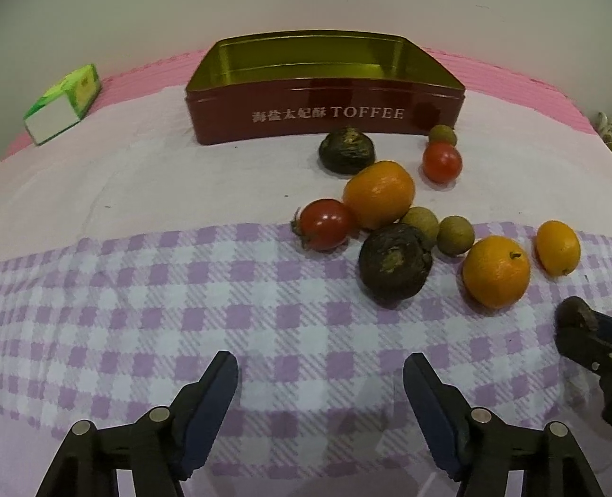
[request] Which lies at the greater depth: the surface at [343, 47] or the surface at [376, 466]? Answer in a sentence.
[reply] Seen from the camera, of the surface at [343, 47] and the surface at [376, 466] the further one is the surface at [343, 47].
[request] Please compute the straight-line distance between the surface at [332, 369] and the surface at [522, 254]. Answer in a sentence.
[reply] The straight-line distance between the surface at [332, 369] and the surface at [522, 254] is 11.9 centimeters.
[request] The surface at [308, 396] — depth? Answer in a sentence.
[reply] The picture puts the surface at [308, 396] at a depth of 12.0 centimeters.
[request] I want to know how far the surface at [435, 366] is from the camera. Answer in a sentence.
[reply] The surface at [435, 366] has a depth from the camera of 12.6 centimeters.
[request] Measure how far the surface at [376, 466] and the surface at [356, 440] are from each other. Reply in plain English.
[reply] Straight-line distance, the surface at [376, 466] to the surface at [356, 440]: 1.6 centimeters.
